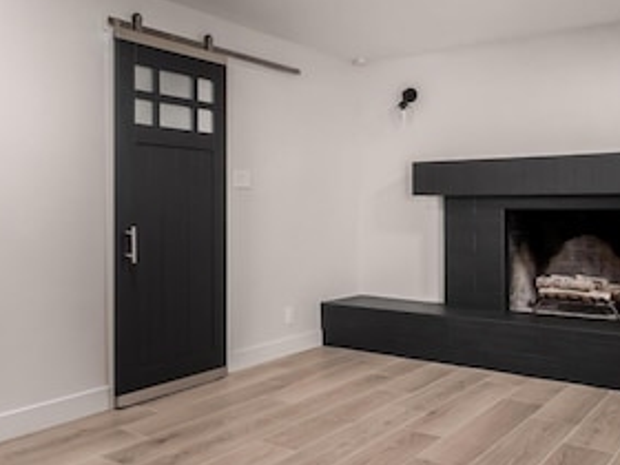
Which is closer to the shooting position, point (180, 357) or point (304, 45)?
point (180, 357)

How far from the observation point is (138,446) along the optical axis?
9.86ft

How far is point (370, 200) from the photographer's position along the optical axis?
5.67 meters

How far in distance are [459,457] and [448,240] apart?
8.06 feet

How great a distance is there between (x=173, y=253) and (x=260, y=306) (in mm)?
1023

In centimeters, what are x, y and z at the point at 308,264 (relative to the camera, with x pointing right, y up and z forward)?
(-3, -25, 518)

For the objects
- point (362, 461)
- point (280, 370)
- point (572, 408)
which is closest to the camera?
point (362, 461)

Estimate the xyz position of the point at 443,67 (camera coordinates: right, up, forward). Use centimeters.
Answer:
(107, 135, 530)

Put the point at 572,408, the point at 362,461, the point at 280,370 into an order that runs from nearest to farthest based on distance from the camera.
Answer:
the point at 362,461 → the point at 572,408 → the point at 280,370

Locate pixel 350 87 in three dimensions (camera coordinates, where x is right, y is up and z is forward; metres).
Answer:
(0.34, 1.28, 5.64)

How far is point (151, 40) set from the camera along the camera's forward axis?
3676 millimetres

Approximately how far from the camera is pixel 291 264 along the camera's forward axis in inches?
197

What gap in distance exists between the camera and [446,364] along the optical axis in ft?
15.4

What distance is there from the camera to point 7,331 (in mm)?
3064

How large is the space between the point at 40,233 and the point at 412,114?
3322 mm

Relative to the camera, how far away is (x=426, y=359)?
4.79 meters

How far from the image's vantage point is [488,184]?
4.89m

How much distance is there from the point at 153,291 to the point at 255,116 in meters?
1.55

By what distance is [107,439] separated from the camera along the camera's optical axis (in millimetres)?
3088

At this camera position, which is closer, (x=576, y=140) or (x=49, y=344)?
(x=49, y=344)

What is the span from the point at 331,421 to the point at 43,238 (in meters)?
1.77

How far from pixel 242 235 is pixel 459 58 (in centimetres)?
231

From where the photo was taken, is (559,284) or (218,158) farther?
(559,284)
